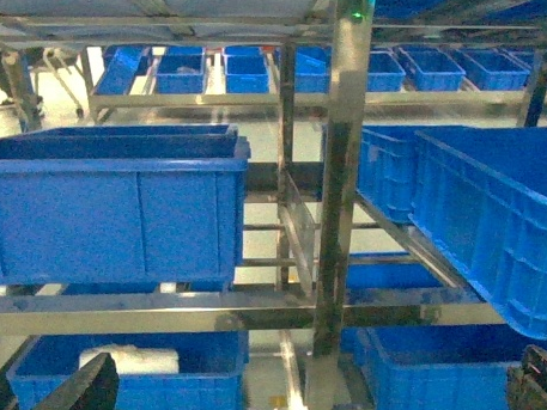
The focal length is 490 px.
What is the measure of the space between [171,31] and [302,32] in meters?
0.23

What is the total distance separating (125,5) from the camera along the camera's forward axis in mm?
627

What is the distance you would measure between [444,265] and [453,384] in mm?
259

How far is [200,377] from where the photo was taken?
2.738 feet

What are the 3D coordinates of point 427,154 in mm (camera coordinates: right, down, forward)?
(258, -83, 818)

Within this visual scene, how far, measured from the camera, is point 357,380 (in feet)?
4.16

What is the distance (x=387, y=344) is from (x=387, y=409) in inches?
11.76

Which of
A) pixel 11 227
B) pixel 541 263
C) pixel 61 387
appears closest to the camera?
pixel 61 387

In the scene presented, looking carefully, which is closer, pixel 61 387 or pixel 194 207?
pixel 61 387

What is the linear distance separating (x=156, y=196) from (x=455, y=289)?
425 millimetres

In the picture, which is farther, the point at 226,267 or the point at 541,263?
the point at 226,267

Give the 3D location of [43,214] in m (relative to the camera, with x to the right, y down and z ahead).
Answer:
(-0.296, 0.013, 0.626)

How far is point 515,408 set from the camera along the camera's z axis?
3.97 inches

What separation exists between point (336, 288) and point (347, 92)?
0.795 ft

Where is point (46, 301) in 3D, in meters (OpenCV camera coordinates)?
(-0.301, 0.129, 0.632)

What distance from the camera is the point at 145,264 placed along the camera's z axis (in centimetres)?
65.4

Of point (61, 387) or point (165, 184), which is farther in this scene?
point (165, 184)

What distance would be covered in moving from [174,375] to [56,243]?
0.34 metres

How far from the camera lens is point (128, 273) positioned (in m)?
0.66

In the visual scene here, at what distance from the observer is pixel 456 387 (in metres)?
0.88

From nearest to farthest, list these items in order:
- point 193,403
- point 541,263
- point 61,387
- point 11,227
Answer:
point 61,387
point 541,263
point 11,227
point 193,403

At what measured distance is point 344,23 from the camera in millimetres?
491

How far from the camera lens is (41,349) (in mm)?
956
